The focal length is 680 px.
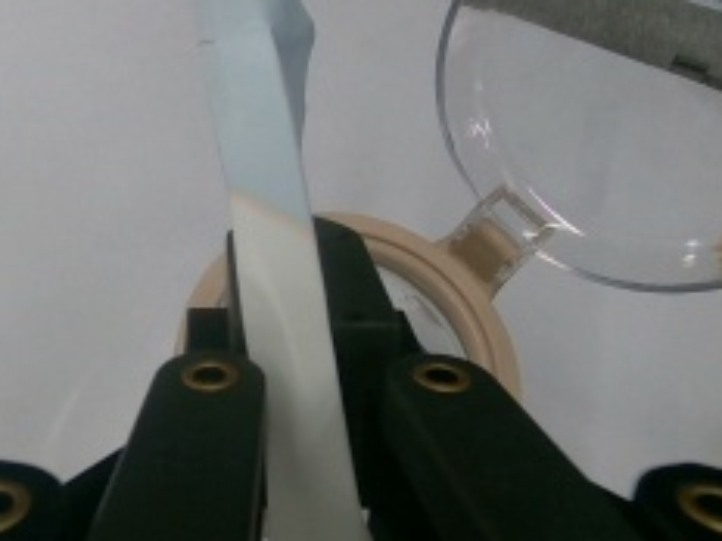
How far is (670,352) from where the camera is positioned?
0.993ft

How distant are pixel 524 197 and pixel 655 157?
210mm

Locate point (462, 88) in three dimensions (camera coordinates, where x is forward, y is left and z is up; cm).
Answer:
(15.3, -2.1, 3.9)

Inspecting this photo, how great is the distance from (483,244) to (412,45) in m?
0.193

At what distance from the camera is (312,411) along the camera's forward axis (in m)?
0.087

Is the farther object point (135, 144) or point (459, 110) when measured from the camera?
point (135, 144)

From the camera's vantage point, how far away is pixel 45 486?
0.059m

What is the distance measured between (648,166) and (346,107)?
144 millimetres

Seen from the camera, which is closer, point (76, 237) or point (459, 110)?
point (459, 110)

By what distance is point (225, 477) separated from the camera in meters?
0.061

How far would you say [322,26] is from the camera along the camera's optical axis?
12.82 inches

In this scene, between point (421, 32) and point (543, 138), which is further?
point (421, 32)

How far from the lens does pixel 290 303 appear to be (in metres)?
0.095

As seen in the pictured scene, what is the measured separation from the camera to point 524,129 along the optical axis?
0.161 m

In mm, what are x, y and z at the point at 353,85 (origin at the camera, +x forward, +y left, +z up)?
(315, 5, 85)

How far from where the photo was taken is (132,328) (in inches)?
9.22

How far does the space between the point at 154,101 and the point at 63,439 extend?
148 millimetres
